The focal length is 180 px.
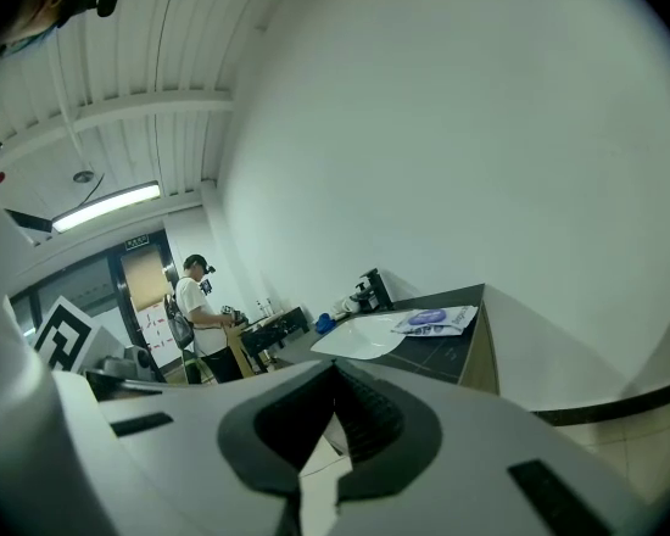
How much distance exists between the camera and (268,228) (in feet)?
5.002

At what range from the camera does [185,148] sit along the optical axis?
170.9cm

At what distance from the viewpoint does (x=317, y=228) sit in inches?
41.57

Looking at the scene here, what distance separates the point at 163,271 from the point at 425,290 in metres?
3.652

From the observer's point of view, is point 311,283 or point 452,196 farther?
point 311,283

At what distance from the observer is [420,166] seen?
0.556 meters

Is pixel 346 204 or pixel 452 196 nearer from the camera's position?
pixel 452 196

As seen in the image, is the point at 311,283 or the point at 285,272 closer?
the point at 311,283

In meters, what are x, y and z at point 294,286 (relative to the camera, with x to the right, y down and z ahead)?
(-0.336, 0.155, 1.489)

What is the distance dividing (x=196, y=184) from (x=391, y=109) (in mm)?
3189

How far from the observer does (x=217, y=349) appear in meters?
1.365

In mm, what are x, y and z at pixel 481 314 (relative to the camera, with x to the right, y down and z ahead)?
(400, 126, 414)

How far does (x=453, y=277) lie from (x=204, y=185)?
3406mm

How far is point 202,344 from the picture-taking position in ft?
4.349

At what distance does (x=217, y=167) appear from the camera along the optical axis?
232.9cm

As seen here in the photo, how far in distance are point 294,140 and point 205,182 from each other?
245.6 centimetres

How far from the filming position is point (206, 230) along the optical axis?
8.567 feet

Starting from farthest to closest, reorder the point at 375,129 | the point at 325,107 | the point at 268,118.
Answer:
the point at 268,118
the point at 325,107
the point at 375,129

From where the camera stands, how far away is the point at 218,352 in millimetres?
1373

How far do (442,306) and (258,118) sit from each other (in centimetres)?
174.2

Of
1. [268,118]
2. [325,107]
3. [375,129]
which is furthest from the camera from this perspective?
[268,118]

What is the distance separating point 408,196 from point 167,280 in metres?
3.539

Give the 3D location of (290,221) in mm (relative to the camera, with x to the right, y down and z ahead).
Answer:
(-309, -327, 1241)
